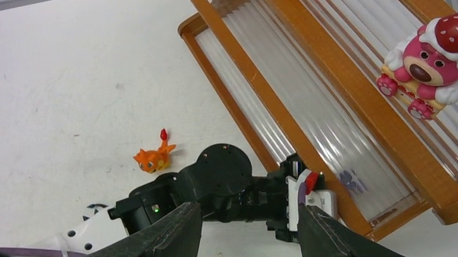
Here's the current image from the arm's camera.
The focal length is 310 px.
Operator: Forward distance along the gripper's axis, fingertips to the orange toy located at x=152, y=161, in mm?
Robot: 225 millimetres.
Operator: how far sideways is the orange toy located at x=152, y=161 from the tool tip
Measure in mm.
Robot: Left by 155 millimetres.
Operator: Is the red strawberry located at x=453, y=28 leftward or rightward of the gripper?
Robot: Right.
Operator: Along the gripper's pointing direction, how far is the fingertip plane from the red strawberry located at x=453, y=28, in mm?
Robot: 66 millimetres.
